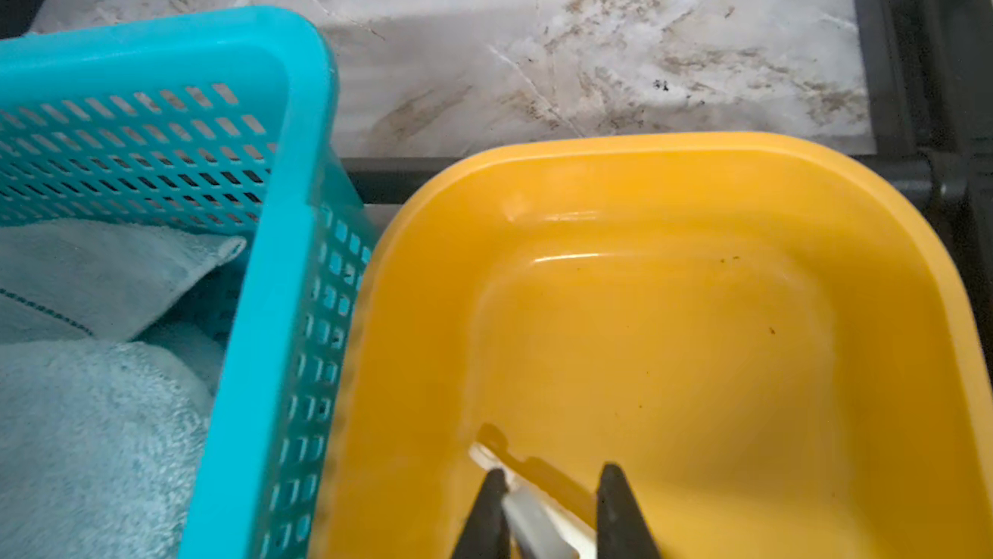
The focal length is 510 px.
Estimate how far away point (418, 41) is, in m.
0.275
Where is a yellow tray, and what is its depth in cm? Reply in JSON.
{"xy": [683, 307], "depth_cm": 19.2}
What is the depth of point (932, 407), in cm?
12.6
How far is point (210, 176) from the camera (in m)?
0.210
